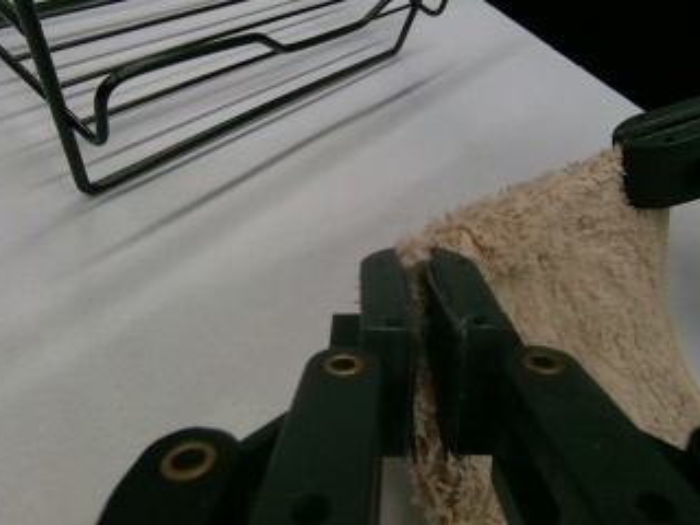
The camera sees pixel 464,235 at a depth of 5 inches.
A straight line from the fluffy cloth @ 556,263 to pixel 71,241 would be 6 inches long.
The z-distance from the camera to the fluffy cloth @ 556,263 is 5 inches.
Pixel 270,176 is at a depth of 8 inches.
The nearer to the camera, of pixel 528,108 and pixel 644,274, is pixel 644,274.
The estimated distance from pixel 232,324 to pixel 644,274 is 5 inches.
Pixel 33,412 is at a depth of 5 inches.
The direct distance between pixel 464,235 and pixel 270,176 works out to 4 inches.
